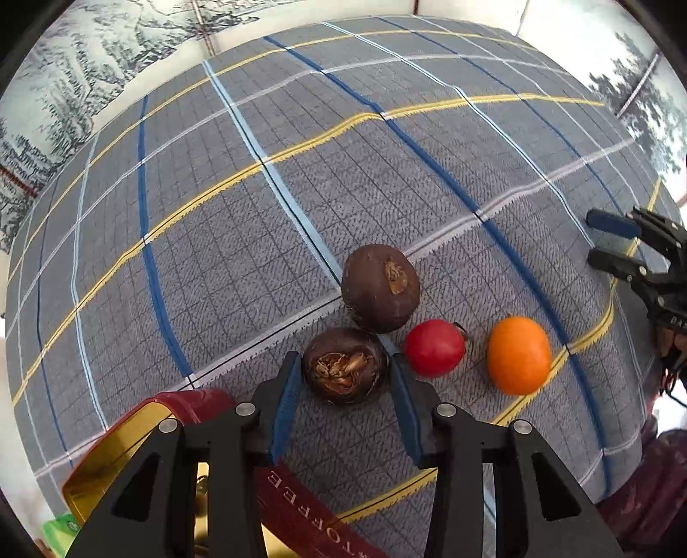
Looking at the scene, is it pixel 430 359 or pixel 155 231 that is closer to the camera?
pixel 430 359

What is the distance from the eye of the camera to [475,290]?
137mm

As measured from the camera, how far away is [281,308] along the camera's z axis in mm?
136

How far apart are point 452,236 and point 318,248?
0.079 metres

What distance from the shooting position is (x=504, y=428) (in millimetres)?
68

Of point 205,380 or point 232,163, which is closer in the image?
point 205,380

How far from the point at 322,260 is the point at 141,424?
0.122 metres

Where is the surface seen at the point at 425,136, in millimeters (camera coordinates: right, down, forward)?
(62, -118, 171)

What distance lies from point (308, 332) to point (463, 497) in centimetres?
10.5

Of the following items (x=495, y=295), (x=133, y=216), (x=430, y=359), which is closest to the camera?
(x=430, y=359)

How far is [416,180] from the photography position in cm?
15.7

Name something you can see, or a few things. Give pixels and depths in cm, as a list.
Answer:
- dark brown fruit [344, 365]: 10.7 cm
- small red fruit [434, 348]: 10.7 cm
- orange fruit [518, 355]: 10.4 cm

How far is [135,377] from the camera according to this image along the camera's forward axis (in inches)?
4.92

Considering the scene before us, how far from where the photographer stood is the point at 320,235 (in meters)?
0.147

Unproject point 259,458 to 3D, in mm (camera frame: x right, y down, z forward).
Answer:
(-25, 49, 63)

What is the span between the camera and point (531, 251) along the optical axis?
143mm

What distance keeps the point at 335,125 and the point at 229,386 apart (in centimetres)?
19.1

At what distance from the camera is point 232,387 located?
0.125 meters
